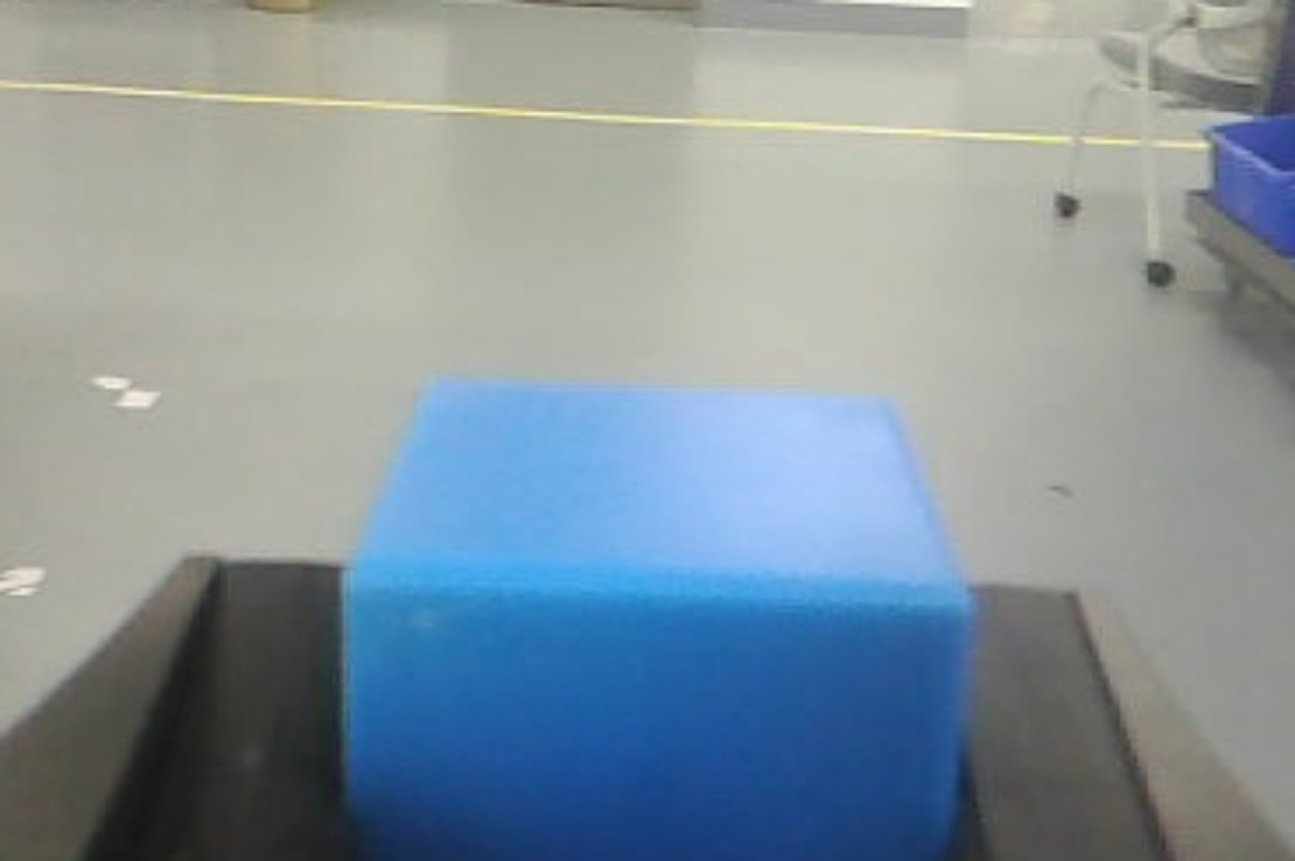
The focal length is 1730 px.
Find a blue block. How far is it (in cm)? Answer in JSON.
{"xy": [656, 645], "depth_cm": 9.1}
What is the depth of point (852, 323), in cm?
303.1
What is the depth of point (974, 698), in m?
0.101
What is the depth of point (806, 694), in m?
0.091
